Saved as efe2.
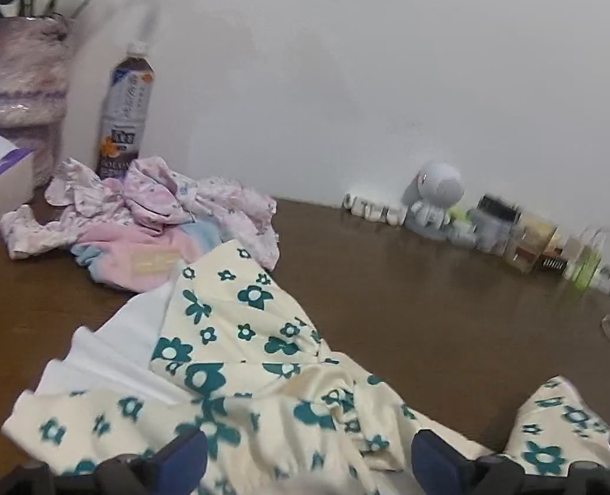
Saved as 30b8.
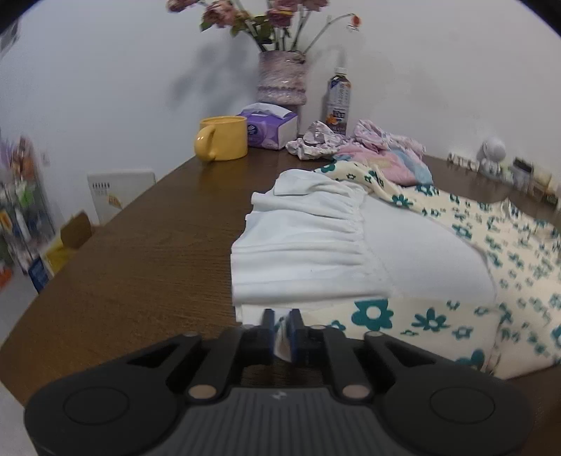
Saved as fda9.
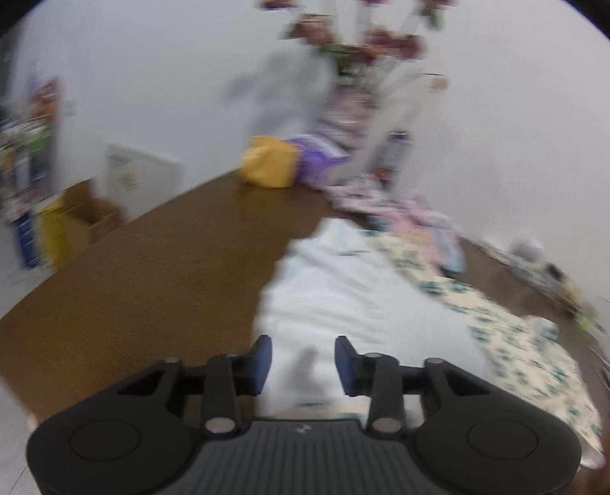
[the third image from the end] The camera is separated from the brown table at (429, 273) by 22.9 in.
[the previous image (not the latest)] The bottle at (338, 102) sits 23.1 in from the camera.
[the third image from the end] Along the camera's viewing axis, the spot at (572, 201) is 35.1 in out.
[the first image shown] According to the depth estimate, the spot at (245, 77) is 24.9 in from the camera.
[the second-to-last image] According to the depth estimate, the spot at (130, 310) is 6.9 in from the camera.
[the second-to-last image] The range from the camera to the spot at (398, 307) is 6.9 in.
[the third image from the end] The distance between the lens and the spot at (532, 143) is 31.7 in.
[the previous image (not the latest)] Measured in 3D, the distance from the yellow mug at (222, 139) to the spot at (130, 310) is 14.5 in.
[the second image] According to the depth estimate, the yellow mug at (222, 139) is 17.3 in from the camera.
